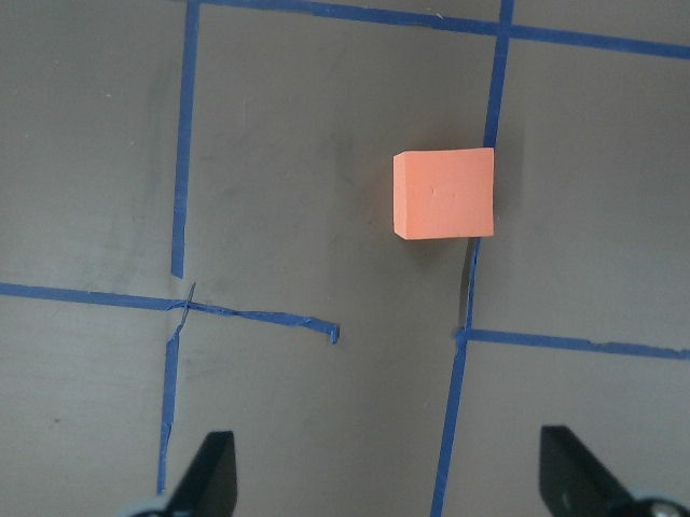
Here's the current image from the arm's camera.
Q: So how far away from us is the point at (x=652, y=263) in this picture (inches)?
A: 16.1
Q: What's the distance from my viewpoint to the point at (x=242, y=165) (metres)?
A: 0.392
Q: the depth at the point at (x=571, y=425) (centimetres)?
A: 43.0
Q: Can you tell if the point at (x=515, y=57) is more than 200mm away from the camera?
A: yes
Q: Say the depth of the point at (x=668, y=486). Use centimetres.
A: 44.0
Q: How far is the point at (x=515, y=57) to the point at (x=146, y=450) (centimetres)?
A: 44.0
